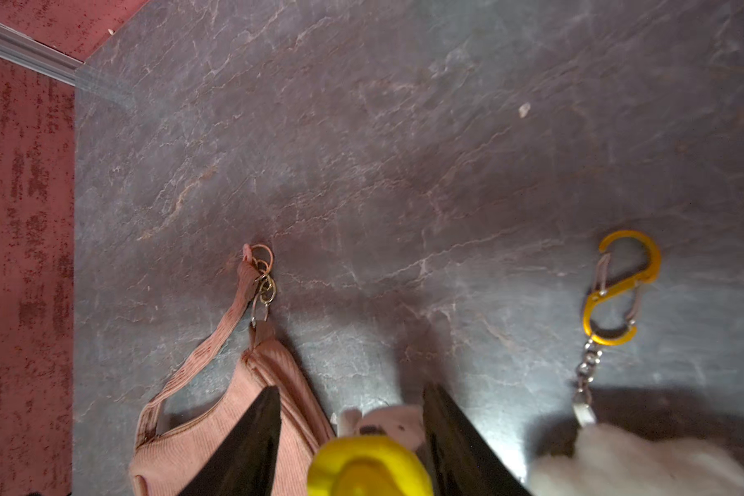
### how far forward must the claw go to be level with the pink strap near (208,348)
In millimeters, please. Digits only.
146

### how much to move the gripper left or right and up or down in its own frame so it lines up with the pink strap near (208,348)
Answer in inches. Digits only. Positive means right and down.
(-5.7, 5.1)

